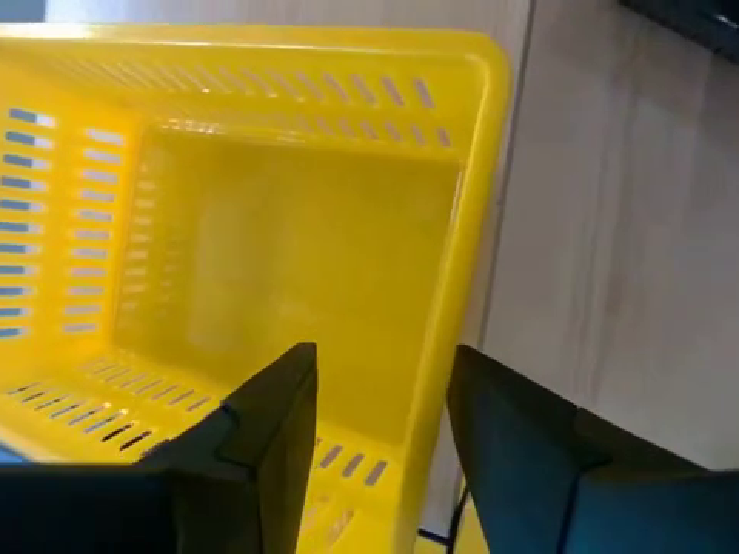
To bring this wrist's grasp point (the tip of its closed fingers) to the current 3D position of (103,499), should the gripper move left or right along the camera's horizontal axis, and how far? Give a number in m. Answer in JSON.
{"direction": "left", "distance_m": 0.023}

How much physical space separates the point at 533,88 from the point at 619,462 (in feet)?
0.852

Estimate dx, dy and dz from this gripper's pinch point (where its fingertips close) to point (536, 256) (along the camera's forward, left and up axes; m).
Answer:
(0.170, -0.087, 0.032)

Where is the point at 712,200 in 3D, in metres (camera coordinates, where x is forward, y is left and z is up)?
(0.251, -0.168, 0.037)

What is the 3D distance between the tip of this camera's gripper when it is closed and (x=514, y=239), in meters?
0.194

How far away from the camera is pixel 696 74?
253mm

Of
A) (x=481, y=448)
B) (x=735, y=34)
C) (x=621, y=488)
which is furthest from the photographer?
(x=735, y=34)

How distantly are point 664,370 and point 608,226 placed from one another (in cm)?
7.8

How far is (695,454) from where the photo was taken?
254mm

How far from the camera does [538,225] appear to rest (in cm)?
27.9

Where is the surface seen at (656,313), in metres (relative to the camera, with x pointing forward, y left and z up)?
(0.260, -0.146, -0.018)

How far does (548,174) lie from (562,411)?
22.7 centimetres

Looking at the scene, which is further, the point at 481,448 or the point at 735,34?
the point at 735,34

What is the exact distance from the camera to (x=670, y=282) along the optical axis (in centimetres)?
25.7

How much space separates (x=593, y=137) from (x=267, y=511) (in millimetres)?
267

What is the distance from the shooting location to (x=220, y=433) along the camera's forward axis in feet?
0.212

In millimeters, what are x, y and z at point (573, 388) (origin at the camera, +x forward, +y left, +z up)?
(274, -110, -60)

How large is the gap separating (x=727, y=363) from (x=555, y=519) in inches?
9.36

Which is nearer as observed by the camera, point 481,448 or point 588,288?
point 481,448

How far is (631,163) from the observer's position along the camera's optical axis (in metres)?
0.263

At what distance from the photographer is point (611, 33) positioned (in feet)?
0.872

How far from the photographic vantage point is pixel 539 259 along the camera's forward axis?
279mm

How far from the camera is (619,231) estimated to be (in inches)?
10.44

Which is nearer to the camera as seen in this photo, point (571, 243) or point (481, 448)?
point (481, 448)

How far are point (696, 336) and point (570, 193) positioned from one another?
3.72 inches

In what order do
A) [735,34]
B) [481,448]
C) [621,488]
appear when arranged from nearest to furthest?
[621,488] → [481,448] → [735,34]

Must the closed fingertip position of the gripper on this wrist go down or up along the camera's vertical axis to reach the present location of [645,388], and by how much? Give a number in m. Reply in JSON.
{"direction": "down", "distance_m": 0.037}
